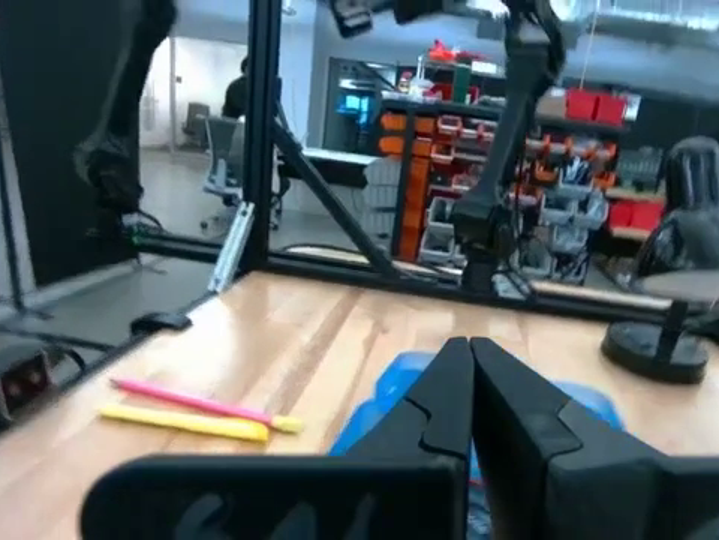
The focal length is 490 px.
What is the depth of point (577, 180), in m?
2.102
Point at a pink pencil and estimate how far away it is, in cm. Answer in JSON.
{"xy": [283, 422], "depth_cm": 39.8}
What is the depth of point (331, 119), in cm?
439.7
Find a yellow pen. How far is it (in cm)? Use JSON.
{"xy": [232, 428], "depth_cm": 38.0}
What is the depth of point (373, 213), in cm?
257.3
